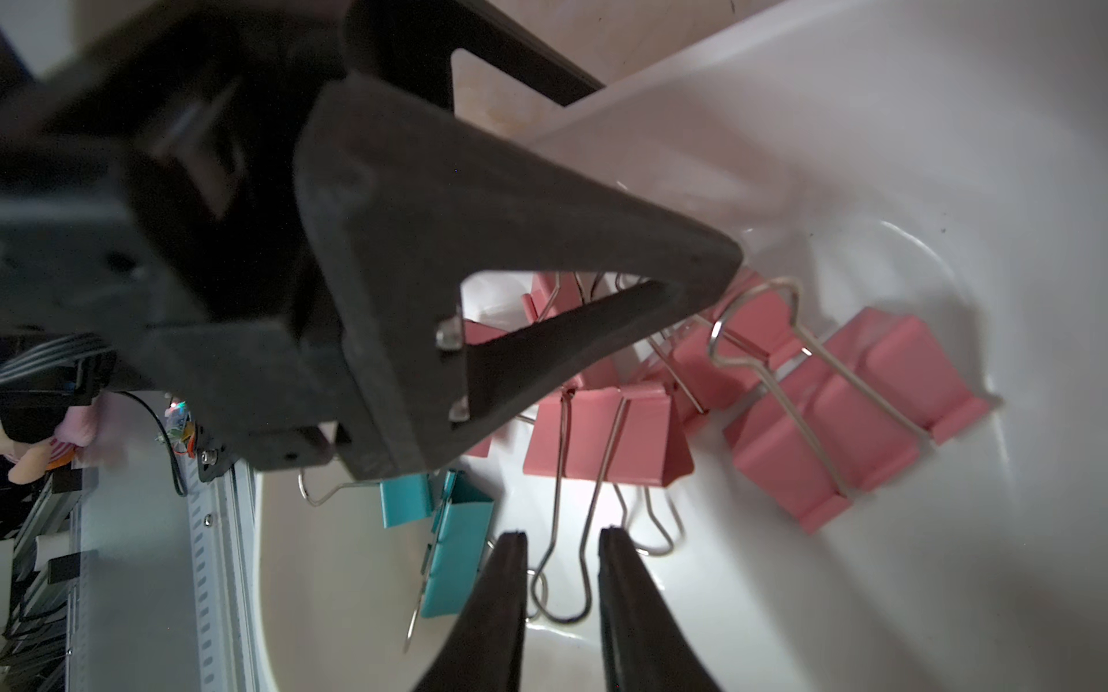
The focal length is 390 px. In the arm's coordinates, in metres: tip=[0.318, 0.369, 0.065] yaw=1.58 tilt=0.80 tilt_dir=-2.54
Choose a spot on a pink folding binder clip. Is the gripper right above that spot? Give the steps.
Pink folding binder clip: at (759, 335)
Where the gripper would land: (629, 516)
Offset right in the image ≈ 0.047 m
Offset up in the image ≈ 0.055 m
Image right, in the arm's axes = (cos(yaw), sin(yaw)) = (cos(1.58), sin(1.58)) = (-0.009, 1.000)
Image up, in the arm's axes = (-sin(yaw), cos(yaw)) = (-1.000, -0.009)
Move = offset right × image right + offset up × image up = 0.047 × (-0.009, 1.000) + 0.055 × (-1.000, -0.009) = (-0.055, 0.047) m
Goal = tip + move = (0.318, 0.369) + (-0.055, 0.047) = (0.263, 0.416) m
Distance to move = √((-0.055)² + 0.047²) = 0.072 m
Lined up (within 0.02 m)? 0.072 ≥ 0.02, so no
